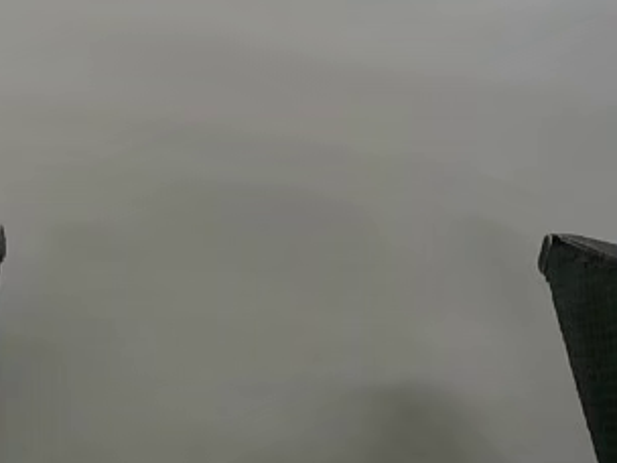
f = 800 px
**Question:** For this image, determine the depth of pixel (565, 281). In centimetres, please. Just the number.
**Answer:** 9.8

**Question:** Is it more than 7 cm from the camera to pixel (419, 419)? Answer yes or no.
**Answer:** yes

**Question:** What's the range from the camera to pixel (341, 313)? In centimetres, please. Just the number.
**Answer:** 11.5

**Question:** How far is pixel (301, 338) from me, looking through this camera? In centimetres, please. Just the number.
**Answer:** 11.2

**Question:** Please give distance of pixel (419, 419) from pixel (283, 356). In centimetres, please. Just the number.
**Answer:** 1.9

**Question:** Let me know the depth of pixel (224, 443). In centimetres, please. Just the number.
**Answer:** 9.9

